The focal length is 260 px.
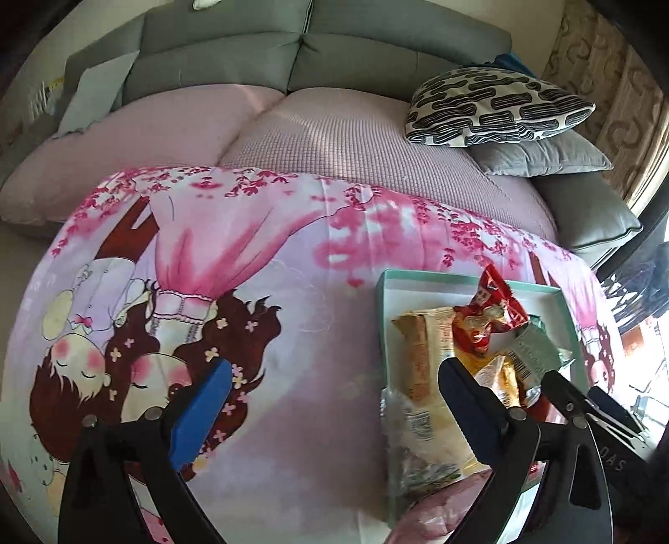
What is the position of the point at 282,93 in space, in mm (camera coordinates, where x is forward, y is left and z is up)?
(686, 174, 667)

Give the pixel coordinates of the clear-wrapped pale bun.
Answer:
(418, 435)

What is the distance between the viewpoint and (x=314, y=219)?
0.296m

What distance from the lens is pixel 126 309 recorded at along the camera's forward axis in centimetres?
19.7

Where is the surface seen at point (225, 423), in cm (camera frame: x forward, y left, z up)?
(17.3, 8.7, -10.9)

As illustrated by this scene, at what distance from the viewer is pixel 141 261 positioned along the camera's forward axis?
0.223m

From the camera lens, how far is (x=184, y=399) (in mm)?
74

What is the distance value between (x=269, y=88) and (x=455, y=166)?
0.682 m

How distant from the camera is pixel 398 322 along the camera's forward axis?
0.216m

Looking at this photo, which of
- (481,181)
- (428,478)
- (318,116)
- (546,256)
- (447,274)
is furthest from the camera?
(318,116)

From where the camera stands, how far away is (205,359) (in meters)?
0.197

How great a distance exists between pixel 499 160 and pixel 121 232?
66.3cm

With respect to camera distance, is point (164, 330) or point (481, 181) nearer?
point (164, 330)

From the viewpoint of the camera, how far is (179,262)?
236mm

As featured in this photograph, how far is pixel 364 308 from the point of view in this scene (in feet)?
0.807

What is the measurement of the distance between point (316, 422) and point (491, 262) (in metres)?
0.296

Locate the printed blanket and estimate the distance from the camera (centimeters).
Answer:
(250,260), 25.5 centimeters

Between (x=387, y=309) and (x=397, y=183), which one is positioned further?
(x=397, y=183)

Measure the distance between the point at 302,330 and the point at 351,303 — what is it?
5.4cm
